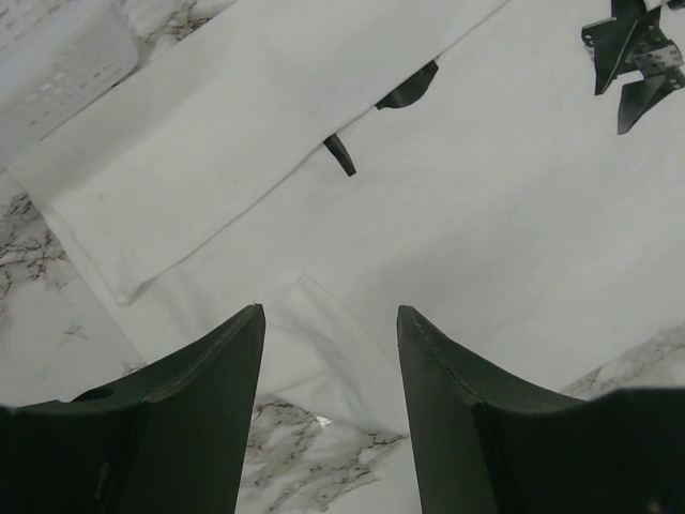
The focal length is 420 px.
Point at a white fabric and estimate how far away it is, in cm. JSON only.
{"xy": [179, 150], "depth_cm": 30.1}
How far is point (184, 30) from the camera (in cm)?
30.1
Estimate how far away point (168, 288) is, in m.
0.301
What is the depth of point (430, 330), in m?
0.116
